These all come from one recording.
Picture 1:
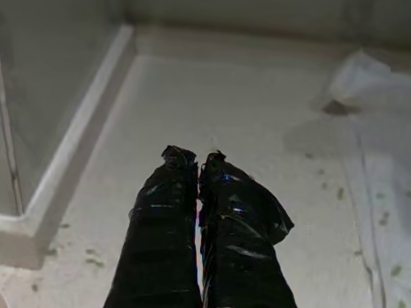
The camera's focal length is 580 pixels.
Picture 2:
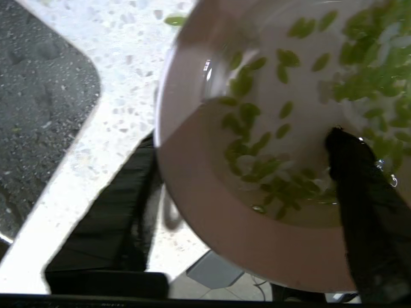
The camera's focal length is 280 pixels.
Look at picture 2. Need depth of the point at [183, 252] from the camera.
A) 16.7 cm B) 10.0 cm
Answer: A)
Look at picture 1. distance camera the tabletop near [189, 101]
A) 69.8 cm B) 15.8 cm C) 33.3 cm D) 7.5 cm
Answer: A)
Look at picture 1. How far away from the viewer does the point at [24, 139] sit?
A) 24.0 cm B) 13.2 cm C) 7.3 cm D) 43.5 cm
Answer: D)
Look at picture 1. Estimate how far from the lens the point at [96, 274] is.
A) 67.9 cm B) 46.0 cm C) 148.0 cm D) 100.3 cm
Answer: B)
